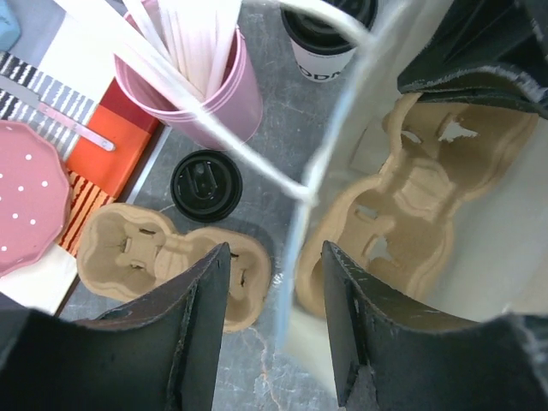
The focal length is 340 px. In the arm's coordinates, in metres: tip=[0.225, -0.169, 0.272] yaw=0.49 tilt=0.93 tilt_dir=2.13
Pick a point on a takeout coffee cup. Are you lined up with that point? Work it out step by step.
Takeout coffee cup: at (322, 53)
Where the gripper would land if lowered vertically: (300, 232)
Offset right in the picture ≈ 0.026 m
Offset up in the picture ≈ 0.168 m
Picture right, in the arm's axes = (cos(yaw), sin(yaw)) = (cos(0.49), sin(0.49)) = (0.882, 0.471)
Picture up, in the arm's axes = (-sin(yaw), cos(yaw)) = (-0.471, 0.882)
Move = offset right × picture right + offset up × picture up = 0.026 × (0.882, 0.471) + 0.168 × (-0.471, 0.882) = (-0.056, 0.160) m
Target = tip + move = (0.225, -0.169) + (-0.056, 0.160) = (0.169, -0.009) m
Length of the move = √((-0.056)² + 0.160²) = 0.170 m
Lined up (within 0.02 m)? 0.170 ≥ 0.02, so no
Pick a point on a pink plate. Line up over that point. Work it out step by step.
Pink plate: at (35, 188)
Where the gripper would land if lowered vertically: (300, 232)
Offset right in the picture ≈ -0.335 m
Offset up in the picture ≈ 0.056 m
Picture right, in the arm's axes = (cos(yaw), sin(yaw)) = (cos(0.49), sin(0.49)) = (0.882, 0.471)
Picture up, in the arm's axes = (-sin(yaw), cos(yaw)) = (-0.471, 0.882)
Move = offset right × picture right + offset up × picture up = -0.335 × (0.882, 0.471) + 0.056 × (-0.471, 0.882) = (-0.322, -0.108) m
Target = tip + move = (0.225, -0.169) + (-0.322, -0.108) = (-0.097, -0.277) m
Length of the move = √((-0.322)² + (-0.108)²) = 0.340 m
Lined up already (within 0.02 m)? 0.340 ≥ 0.02, so no
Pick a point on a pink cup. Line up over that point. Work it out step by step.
Pink cup: at (236, 104)
Where the gripper would land if lowered vertically: (300, 232)
Offset right in the picture ≈ -0.053 m
Offset up in the picture ≈ 0.120 m
Picture right, in the arm's axes = (cos(yaw), sin(yaw)) = (cos(0.49), sin(0.49)) = (0.882, 0.471)
Picture up, in the arm's axes = (-sin(yaw), cos(yaw)) = (-0.471, 0.882)
Move = offset right × picture right + offset up × picture up = -0.053 × (0.882, 0.471) + 0.120 × (-0.471, 0.882) = (-0.103, 0.081) m
Target = tip + move = (0.225, -0.169) + (-0.103, 0.081) = (0.122, -0.088) m
Length of the move = √((-0.103)² + 0.081²) = 0.131 m
Lined up already (within 0.02 m)? 0.131 ≥ 0.02, so no
